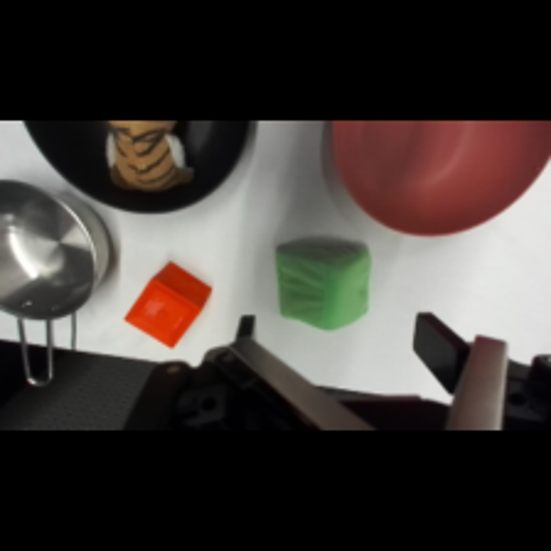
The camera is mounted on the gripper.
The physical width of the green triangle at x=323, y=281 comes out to 4 inches.
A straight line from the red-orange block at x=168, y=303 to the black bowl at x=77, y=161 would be 6 inches long.
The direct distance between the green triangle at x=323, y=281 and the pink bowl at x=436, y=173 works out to 6 inches.
